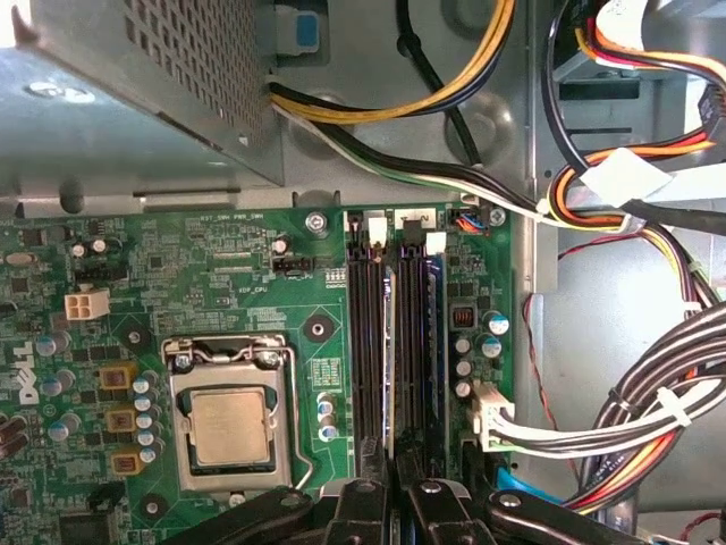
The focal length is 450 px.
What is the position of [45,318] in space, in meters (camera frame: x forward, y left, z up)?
(0.182, 0.129, -0.016)

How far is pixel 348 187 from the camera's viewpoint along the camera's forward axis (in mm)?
189

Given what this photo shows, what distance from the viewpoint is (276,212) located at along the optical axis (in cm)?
18.0

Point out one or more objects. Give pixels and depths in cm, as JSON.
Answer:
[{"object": "processor socket", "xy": [229, 424], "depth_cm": 18.3}]

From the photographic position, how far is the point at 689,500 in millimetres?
221

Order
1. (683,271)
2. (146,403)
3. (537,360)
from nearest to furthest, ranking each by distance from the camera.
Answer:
1. (683,271)
2. (146,403)
3. (537,360)

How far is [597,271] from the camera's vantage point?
20.2 centimetres

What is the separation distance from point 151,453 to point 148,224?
94 mm

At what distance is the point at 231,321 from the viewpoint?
0.604 ft

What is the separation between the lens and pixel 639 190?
109mm

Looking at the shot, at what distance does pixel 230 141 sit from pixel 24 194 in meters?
0.120

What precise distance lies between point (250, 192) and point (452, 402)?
4.80 inches

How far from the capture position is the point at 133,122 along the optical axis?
0.216 ft

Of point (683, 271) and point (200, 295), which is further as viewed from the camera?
point (200, 295)

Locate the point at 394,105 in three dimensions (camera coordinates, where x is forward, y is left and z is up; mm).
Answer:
(186, -14, 72)

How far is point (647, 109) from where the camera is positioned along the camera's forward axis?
18.4 centimetres

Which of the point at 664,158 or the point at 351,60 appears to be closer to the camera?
the point at 664,158

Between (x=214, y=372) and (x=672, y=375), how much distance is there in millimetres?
162
